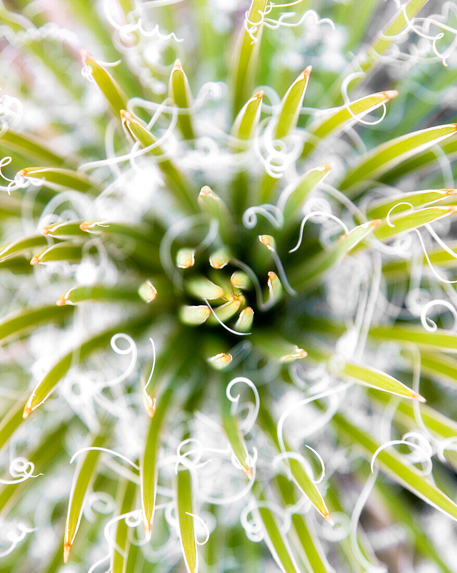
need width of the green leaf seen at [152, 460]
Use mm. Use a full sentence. From the image, the width of the green leaf seen at [152, 460] is estimated at 6 mm.
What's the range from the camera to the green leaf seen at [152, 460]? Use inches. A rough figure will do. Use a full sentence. The green leaf seen at [152, 460] lies at roughly 11 in from the camera.
